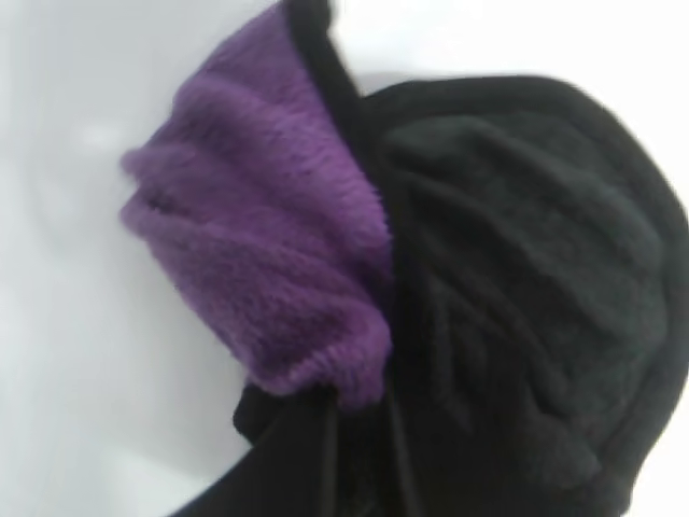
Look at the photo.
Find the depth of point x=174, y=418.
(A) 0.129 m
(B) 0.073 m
(A)

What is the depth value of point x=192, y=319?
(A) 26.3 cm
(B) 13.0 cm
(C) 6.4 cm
(B)

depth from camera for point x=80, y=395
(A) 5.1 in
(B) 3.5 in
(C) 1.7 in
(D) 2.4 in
(A)

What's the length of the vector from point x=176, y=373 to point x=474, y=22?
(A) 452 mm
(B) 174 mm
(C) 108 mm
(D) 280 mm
(C)

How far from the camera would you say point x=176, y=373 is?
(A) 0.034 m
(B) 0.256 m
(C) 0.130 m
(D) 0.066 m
(C)

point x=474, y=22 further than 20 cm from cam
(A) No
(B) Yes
(A)

